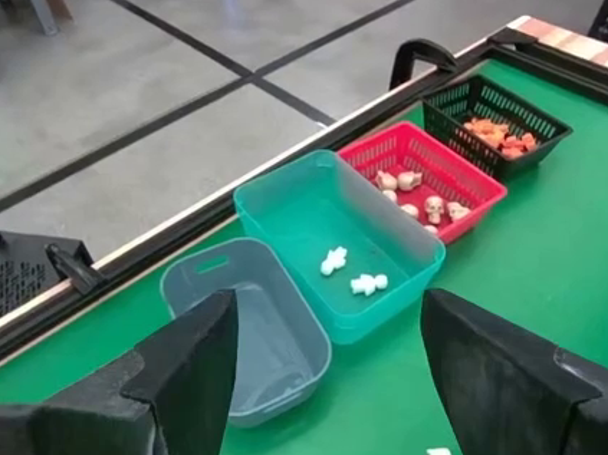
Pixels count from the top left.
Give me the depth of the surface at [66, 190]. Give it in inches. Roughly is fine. I'd say 70 inches.
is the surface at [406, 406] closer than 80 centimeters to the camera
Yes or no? Yes.
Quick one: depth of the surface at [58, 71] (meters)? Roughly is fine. 2.36 meters or so.
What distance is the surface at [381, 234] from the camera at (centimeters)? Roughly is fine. Its depth is about 49 centimeters.
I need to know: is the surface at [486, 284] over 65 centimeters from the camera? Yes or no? No.
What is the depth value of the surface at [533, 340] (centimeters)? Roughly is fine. The camera is 8 centimeters from the surface at [533, 340].
